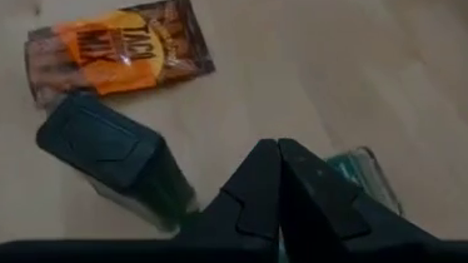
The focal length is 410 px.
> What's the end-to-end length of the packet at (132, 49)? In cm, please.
12.3 cm
